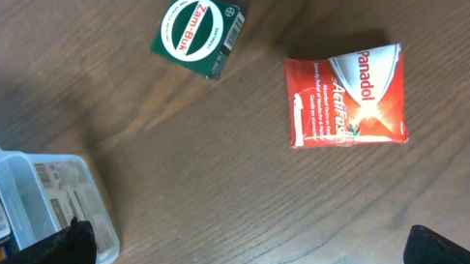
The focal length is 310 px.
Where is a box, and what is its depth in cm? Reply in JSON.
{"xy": [201, 24], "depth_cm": 26.1}
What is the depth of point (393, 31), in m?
0.251
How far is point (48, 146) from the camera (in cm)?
32.2
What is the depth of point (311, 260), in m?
0.259
